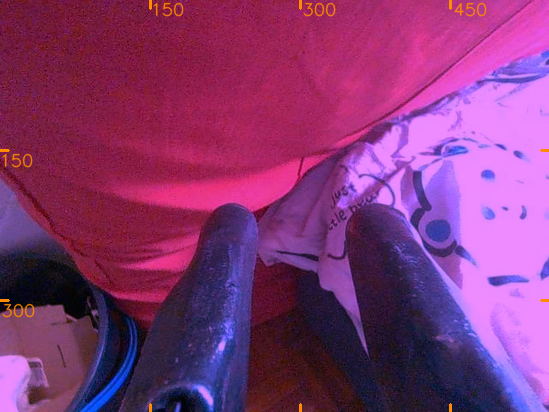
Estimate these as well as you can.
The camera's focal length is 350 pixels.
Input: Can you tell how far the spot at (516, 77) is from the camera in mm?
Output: Estimated at 564 millimetres.
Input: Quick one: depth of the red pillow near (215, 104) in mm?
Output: Close to 162 millimetres.
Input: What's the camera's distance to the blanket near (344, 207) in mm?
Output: It's roughly 429 millimetres from the lens.
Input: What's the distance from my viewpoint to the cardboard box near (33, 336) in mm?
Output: Approximately 528 millimetres.
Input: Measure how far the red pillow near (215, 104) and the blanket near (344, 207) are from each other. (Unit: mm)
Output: My estimate is 294 millimetres.
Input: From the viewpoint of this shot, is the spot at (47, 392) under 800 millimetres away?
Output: Yes.
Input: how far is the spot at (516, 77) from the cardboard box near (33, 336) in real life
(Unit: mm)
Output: approx 874 millimetres
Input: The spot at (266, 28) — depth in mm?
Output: The camera is 126 millimetres from the spot at (266, 28).
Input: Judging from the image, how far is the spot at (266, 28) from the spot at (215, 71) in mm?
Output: It comes to 27 millimetres.
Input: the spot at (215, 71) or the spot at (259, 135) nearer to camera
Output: The spot at (215, 71) is closest.
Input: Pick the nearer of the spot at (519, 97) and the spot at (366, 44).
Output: It looks like the spot at (366, 44) is nearer.
